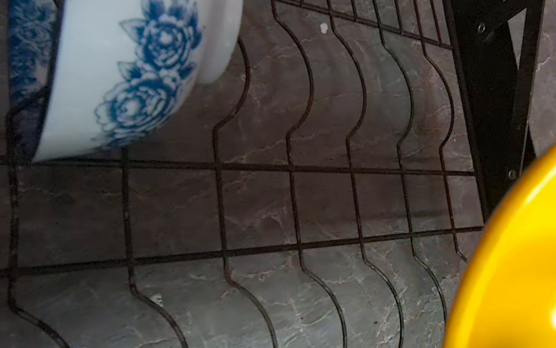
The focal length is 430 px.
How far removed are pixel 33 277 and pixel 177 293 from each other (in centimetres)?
5.1

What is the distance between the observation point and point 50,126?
13.9 cm

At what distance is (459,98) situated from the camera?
1.065ft

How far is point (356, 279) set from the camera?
0.246 metres

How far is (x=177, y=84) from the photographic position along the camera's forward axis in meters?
0.150

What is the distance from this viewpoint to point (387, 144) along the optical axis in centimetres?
28.2

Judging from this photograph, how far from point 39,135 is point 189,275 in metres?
0.094

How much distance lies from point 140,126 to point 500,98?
0.214 meters

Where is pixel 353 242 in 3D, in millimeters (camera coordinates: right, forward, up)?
(41, 234, -35)

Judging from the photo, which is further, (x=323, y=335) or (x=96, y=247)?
(x=323, y=335)

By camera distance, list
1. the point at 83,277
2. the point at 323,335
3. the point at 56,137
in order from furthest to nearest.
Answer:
the point at 323,335 → the point at 83,277 → the point at 56,137

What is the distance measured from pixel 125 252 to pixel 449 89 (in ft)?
0.796

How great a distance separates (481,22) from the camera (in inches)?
10.88

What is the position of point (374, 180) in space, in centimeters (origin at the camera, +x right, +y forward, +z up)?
(6.1, 27.0, -0.4)

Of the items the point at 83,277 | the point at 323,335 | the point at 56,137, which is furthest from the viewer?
the point at 323,335

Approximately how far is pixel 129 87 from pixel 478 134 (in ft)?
0.726

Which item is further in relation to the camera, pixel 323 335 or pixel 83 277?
pixel 323 335

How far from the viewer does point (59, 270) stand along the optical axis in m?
0.189

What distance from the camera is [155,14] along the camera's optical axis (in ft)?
0.434

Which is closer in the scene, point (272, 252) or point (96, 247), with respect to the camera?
point (96, 247)

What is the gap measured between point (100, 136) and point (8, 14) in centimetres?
9.5

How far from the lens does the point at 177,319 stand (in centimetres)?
21.0

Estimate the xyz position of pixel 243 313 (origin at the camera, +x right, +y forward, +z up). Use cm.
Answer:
(-1.5, 22.0, -6.4)
